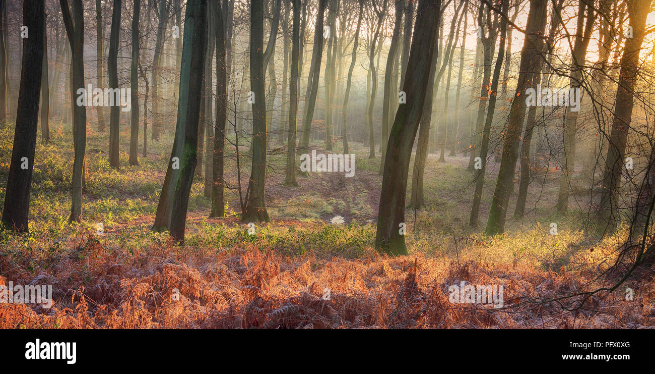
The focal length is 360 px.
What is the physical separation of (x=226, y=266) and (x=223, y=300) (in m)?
1.69

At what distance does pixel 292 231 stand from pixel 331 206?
24.2ft

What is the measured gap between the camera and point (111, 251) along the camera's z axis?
635 cm

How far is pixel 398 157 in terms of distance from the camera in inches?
351

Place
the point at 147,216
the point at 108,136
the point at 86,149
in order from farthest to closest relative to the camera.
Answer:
the point at 108,136 > the point at 86,149 > the point at 147,216

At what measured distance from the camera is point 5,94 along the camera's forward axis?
21500 mm

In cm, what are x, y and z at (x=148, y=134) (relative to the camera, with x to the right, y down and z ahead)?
(-1729, -512, 3503)

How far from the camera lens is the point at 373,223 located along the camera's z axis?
48.3 ft

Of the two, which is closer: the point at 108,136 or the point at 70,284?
the point at 70,284

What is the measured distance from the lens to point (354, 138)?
51.5 metres

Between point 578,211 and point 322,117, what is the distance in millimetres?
39030

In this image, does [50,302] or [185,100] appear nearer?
[50,302]

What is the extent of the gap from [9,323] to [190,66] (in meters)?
7.35

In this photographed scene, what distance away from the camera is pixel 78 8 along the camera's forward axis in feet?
34.2

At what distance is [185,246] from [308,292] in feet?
16.6

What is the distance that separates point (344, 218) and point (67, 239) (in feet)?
36.2

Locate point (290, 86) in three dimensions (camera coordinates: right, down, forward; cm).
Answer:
(-203, -560, 2012)

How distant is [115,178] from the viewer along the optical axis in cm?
1686

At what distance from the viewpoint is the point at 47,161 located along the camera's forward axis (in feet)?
53.1

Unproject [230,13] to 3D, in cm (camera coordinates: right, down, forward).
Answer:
(-639, -1137, 2373)

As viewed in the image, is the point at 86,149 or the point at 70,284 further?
the point at 86,149

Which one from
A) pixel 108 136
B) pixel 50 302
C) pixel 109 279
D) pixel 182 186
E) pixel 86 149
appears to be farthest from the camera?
pixel 108 136

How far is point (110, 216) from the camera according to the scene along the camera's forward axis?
11.7 meters
